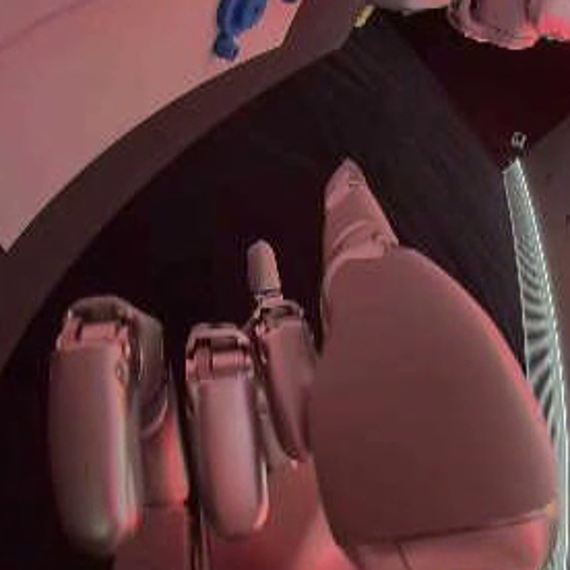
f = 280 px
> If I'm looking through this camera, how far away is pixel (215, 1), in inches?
Close to 7.7 inches.
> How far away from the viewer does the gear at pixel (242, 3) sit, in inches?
Roughly 8.1 inches.
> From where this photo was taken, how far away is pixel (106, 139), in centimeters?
Approximately 19.9 centimeters.
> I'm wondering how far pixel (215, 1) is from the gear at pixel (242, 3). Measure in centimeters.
They're about 2.5 centimeters apart.
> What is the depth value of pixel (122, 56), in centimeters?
Roughly 15.8 centimeters from the viewpoint.
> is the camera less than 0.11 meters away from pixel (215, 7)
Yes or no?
No.
